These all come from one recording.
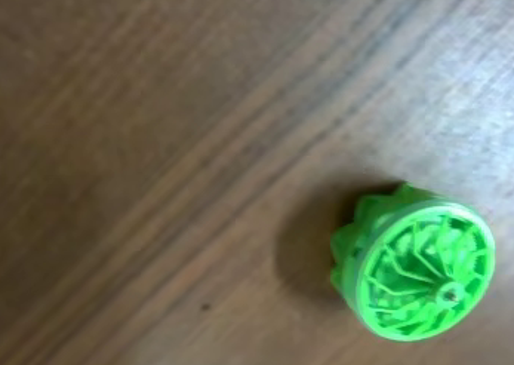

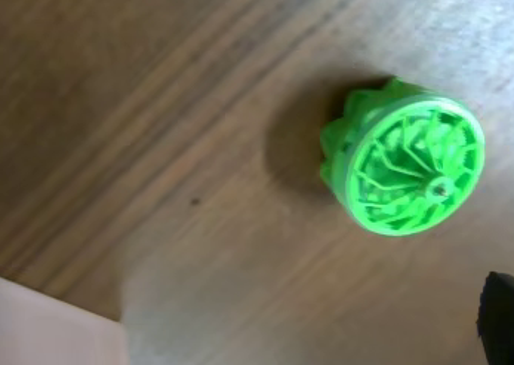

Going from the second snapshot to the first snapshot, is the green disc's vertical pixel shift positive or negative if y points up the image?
negative
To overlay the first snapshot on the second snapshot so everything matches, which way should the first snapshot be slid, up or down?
up
